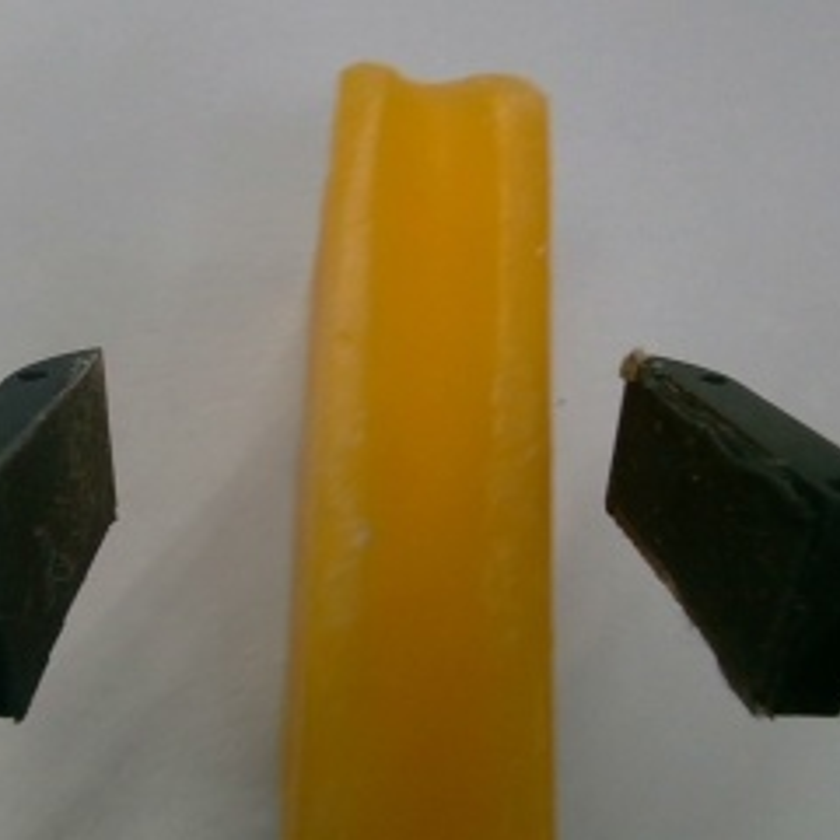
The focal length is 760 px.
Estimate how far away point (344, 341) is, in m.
0.093
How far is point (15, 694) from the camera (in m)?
0.078
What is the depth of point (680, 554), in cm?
9.2
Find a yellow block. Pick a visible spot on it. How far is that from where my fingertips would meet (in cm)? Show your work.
Where the fingertips would meet: pixel (348, 387), depth ≈ 10.8 cm
Yellow block: pixel (421, 670), depth ≈ 8.3 cm
Forward = object depth - fingertip depth = 8.3 - 10.8 = -2.5 cm
Right of the fingertips ≈ 0.7 cm
Down from the fingertips ≈ 3.2 cm
Distance = √(forward² + right² + down²) = √((-2.5)² + 0.7² + 3.2²) = 4.1 cm
